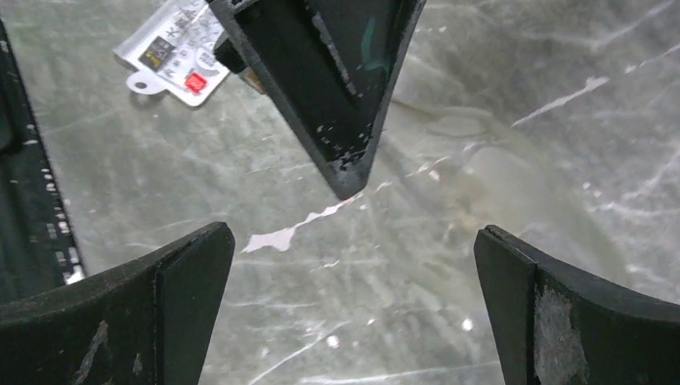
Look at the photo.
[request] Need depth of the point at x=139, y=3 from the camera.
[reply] 35.6cm
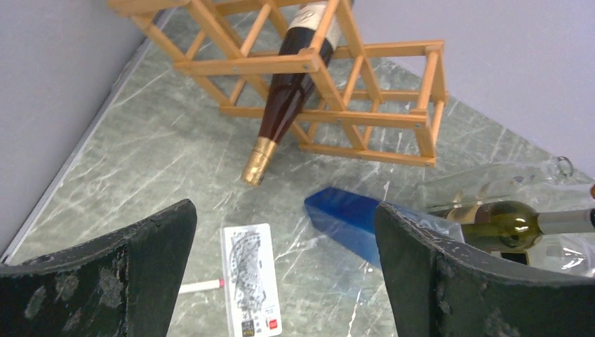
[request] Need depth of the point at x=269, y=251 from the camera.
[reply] 49.9cm
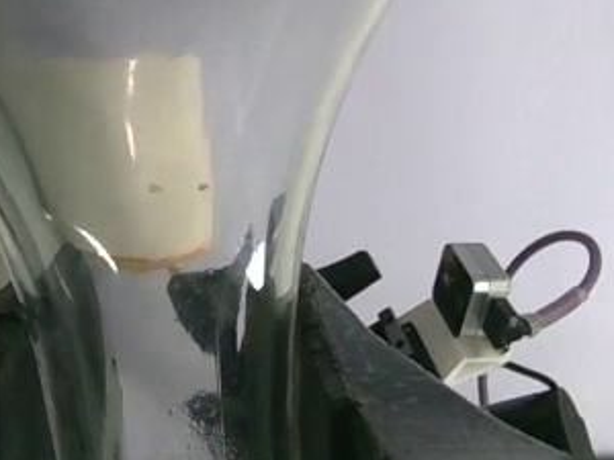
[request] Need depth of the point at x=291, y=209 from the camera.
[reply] 10.9cm
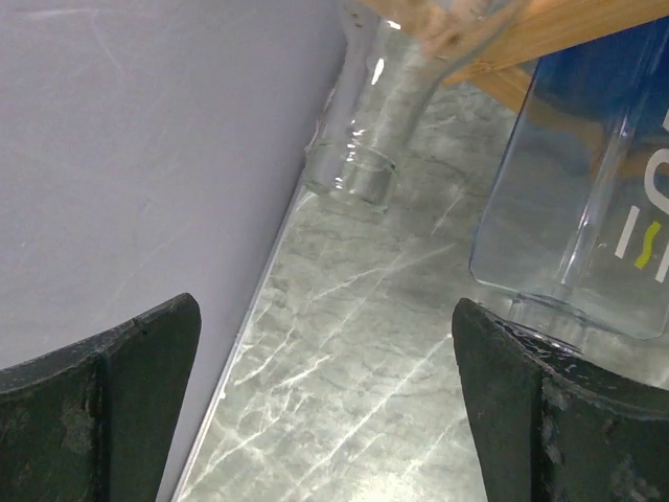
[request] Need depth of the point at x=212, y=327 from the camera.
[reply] 30.2cm
